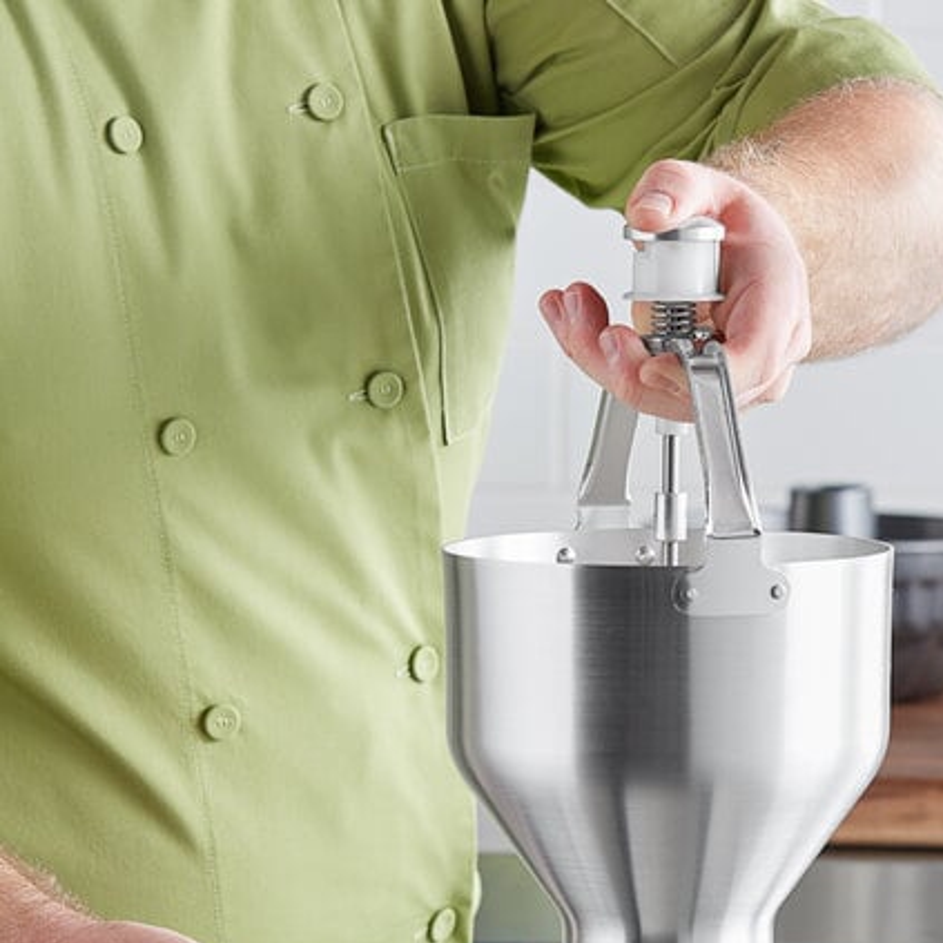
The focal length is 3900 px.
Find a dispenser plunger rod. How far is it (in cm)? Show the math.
Position in the image: (676, 331)
Edge pixels: (667, 562), (676, 228)
Apparent size = √((676 − 667)² + (562 − 228)²) = 334 px
Real size ≈ 11.6 cm
Depth = focal length × real size ÷ apparent size = 3900 × 11.6 ÷ 334 = 135.4 cm
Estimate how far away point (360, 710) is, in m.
1.775
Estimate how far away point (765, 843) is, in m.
1.353
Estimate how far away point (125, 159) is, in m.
1.735
